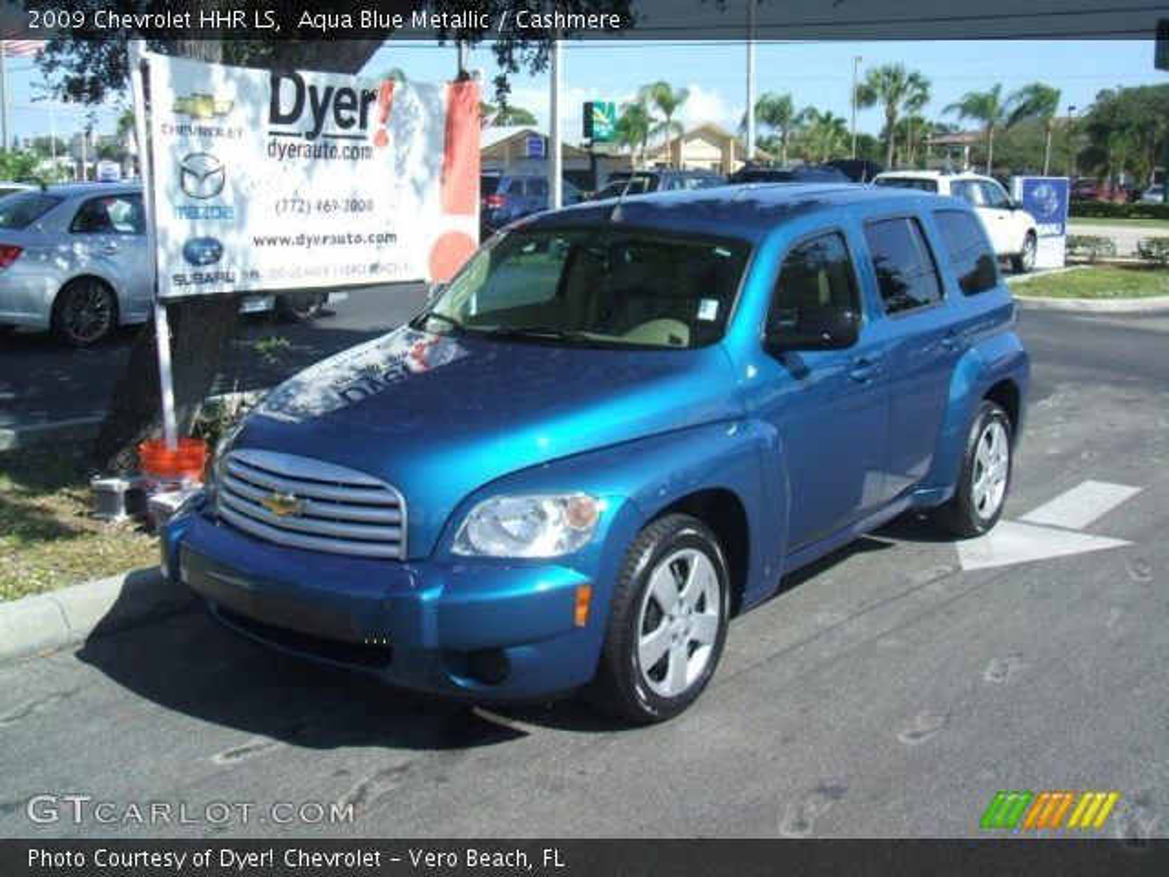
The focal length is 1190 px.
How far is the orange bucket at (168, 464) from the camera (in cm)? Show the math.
Opposite edges: (138, 464), (207, 464)
Actual span ≈ 34.6 cm
Span in pixels = 207 - 138 = 69 px
Depth = focal length · actual span / span in pixels = 1190 · 34.6 / 69 = 596.7 cm
